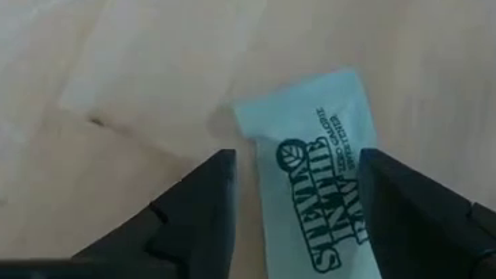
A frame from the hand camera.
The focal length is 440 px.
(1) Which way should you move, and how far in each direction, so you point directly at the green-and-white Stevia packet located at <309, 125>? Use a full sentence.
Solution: In the wrist camera view, aligning the jaws with the green-and-white Stevia packet located at <309, 125> takes a move of 0 mm to the right and 12 mm up.
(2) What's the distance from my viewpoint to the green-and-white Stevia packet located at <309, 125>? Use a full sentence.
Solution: The distance from the camera to the green-and-white Stevia packet located at <309, 125> is 108 mm.
